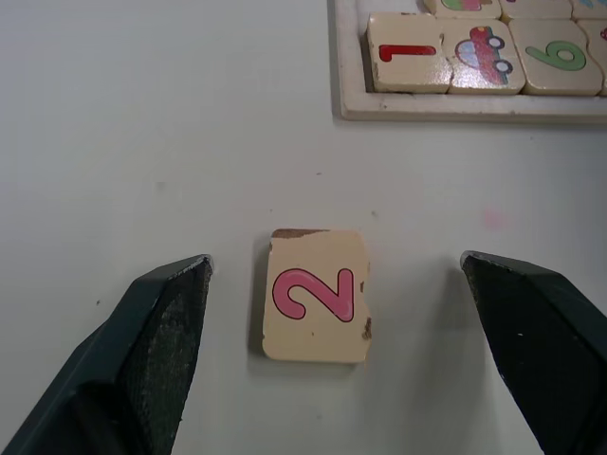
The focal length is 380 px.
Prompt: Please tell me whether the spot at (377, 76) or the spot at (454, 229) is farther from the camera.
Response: Of the spot at (377, 76) and the spot at (454, 229), the one farther from the camera is the spot at (377, 76).

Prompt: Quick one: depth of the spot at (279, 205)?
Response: The depth of the spot at (279, 205) is 4.6 inches.

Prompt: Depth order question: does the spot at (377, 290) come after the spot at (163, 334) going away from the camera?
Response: Yes.

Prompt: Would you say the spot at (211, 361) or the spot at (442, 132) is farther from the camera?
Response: Checking the spot at (211, 361) against the spot at (442, 132), the farther from the camera turns out to be the spot at (442, 132).

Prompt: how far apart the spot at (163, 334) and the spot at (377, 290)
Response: The actual distance between the spot at (163, 334) and the spot at (377, 290) is close to 2.3 inches.

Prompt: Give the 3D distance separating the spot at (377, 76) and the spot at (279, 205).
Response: The spot at (279, 205) lies at a distance from the spot at (377, 76) of about 2.5 inches.

